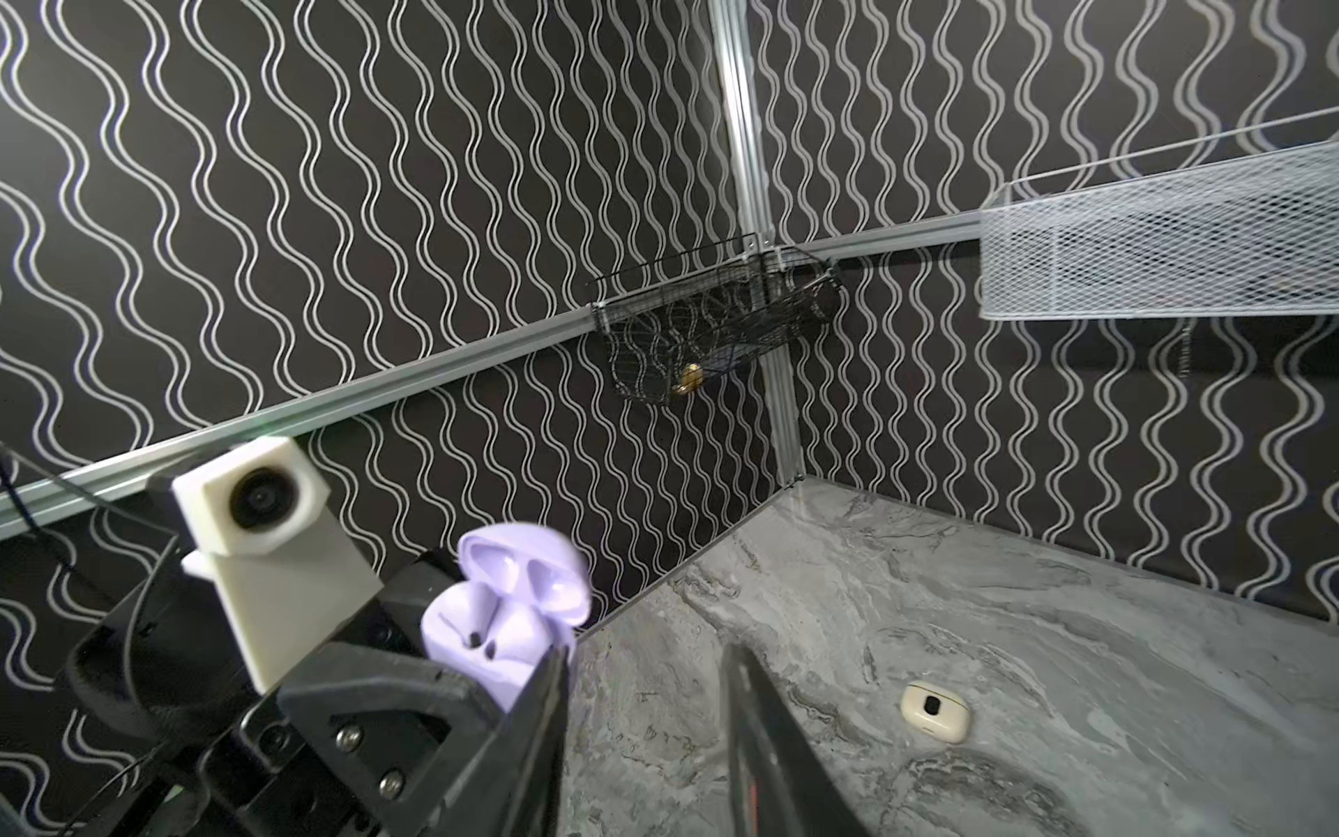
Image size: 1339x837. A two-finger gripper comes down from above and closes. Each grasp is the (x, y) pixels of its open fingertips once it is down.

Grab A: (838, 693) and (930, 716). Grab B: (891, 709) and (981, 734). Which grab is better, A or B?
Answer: B

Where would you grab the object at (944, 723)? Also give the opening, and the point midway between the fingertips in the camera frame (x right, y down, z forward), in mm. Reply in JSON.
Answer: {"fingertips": [[884, 695], [992, 744]], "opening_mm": 88, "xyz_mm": [271, 273, 437]}

